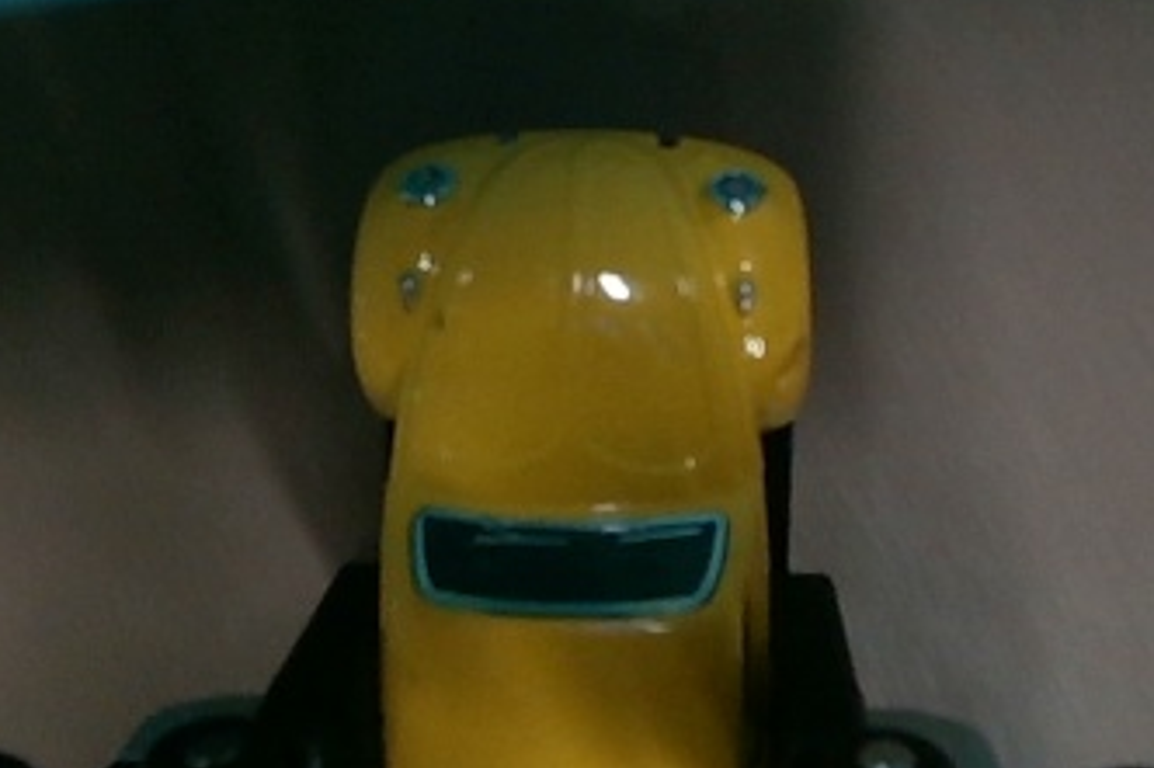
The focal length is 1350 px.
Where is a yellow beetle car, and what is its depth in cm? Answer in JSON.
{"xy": [582, 300], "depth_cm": 12.9}
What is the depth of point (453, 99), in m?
0.161
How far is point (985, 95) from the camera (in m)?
0.162
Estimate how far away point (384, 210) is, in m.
0.137
